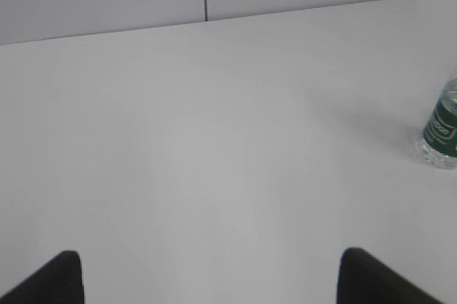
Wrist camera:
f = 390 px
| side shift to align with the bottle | 25.3cm right |
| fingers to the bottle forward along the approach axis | 31.6cm |
